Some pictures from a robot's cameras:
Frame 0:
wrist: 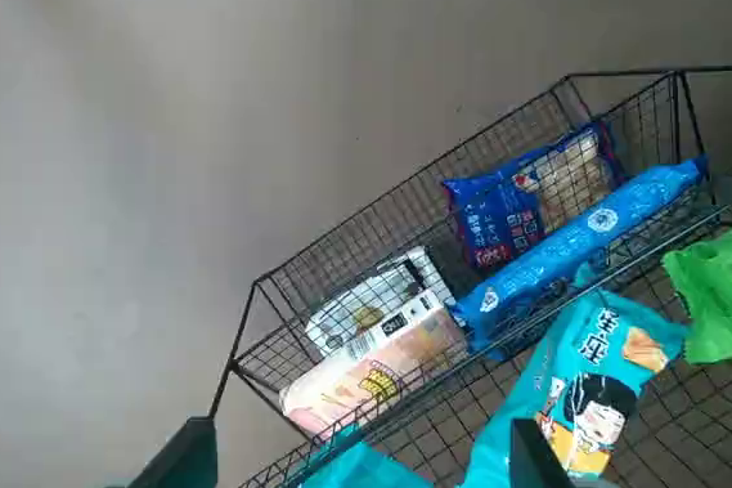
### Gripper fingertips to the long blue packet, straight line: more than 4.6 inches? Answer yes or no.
Yes.

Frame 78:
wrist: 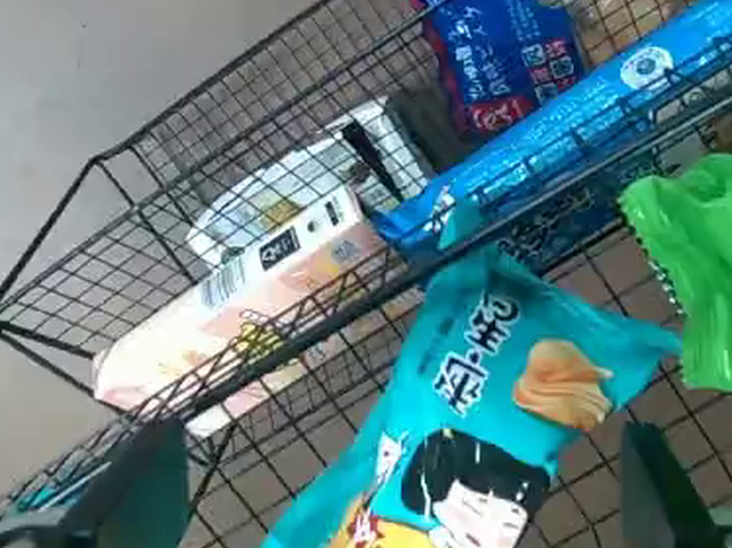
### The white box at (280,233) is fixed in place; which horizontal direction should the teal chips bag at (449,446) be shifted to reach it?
left

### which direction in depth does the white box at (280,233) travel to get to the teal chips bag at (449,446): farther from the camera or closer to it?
closer

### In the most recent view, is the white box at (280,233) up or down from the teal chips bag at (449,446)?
up

